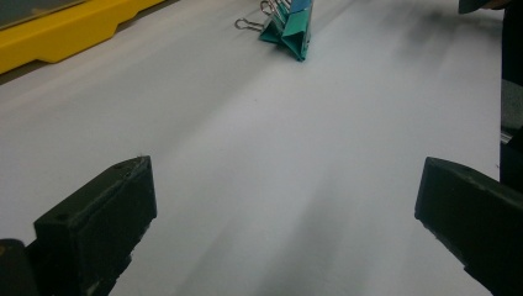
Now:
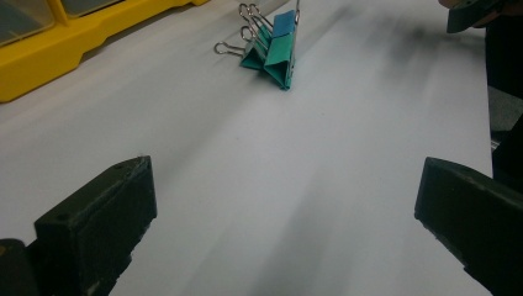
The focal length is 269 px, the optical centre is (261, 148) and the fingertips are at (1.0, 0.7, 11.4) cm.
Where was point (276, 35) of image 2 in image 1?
[294, 10]
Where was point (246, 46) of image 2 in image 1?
[264, 22]
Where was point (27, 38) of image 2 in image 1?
[72, 7]
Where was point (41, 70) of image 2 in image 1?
[82, 36]
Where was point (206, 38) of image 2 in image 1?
[228, 15]
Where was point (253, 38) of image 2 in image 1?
[272, 12]
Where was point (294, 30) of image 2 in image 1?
[310, 6]
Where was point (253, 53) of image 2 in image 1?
[271, 27]
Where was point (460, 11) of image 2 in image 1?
out of view
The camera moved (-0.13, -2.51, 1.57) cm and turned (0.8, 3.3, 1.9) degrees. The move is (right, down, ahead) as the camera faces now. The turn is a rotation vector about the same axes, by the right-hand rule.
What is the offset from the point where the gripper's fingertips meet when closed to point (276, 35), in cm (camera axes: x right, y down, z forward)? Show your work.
Same point in image 1: (294, 10)
Lens distortion: small
With the camera's turn undone = (294, 10) rotated by (-0.8, -3.3, -1.9) degrees = (274, 15)
Parallax in y = 15 - 35 = -20 px
Pixels from centre = 15 - 148 = -133 px
Depth = (focal length * move down - pixels from centre * move ahead) / parallax = (269 * (-2.51) - (-133) * 1.57) / (-20) = (-675.19 - (-208.81)) / (-20) = -466.38 / (-20) = 23.3 cm
Right of the camera = (x - centre x) * depth / focal length = (276 - 261) * 23.3 / 269 = 1.3 cm
Down from the camera = (y - centre y) * depth / focal length = (35 - 148) * 23.3 / 269 = -9.8 cm
From the fingertips = (right, down, depth) - fingertips = (1.3, -9.8, 23.3) - (1.0, 0.7, 11.4) = (0.3, -10.5, 11.9) cm
Between the fingers? no
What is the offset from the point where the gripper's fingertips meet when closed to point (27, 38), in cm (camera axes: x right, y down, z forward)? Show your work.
Same point in image 1: (72, 7)
Lens distortion: small
With the camera's turn undone = (72, 7) rotated by (-0.8, -3.3, -1.9) degrees = (45, 12)
Parallax in y = 12 - 38 = -26 px
Pixels from centre = 12 - 148 = -136 px
Depth = (focal length * move down - pixels from centre * move ahead) / parallax = (269 * (-2.51) - (-136) * 1.57) / (-26) = (-675.19 - (-213.52)) / (-26) = -461.67 / (-26) = 17.8 cm
Right of the camera ≈ -15.7 cm
Down from the camera ≈ -7.3 cm
From the fingertips = (right, down, depth) - fingertips = (-15.7, -7.3, 17.8) - (1.0, 0.7, 11.4) = (-16.7, -8.0, 6.4) cm
Between the fingers? no
